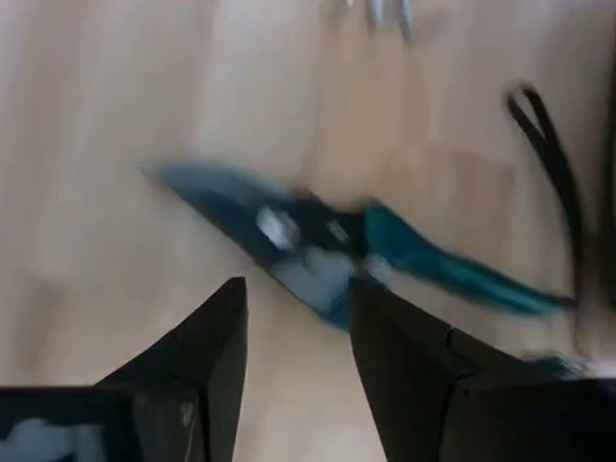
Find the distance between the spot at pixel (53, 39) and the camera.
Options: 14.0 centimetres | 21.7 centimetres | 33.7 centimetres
14.0 centimetres
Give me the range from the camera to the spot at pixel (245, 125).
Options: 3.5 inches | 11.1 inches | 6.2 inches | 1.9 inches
6.2 inches
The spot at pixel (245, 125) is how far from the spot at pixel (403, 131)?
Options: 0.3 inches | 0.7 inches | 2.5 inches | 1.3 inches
2.5 inches
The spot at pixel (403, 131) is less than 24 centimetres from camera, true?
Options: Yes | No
Yes
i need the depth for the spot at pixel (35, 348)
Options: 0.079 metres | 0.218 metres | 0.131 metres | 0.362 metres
0.131 metres
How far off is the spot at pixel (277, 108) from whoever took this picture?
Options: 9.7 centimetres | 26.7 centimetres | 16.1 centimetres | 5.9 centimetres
16.1 centimetres
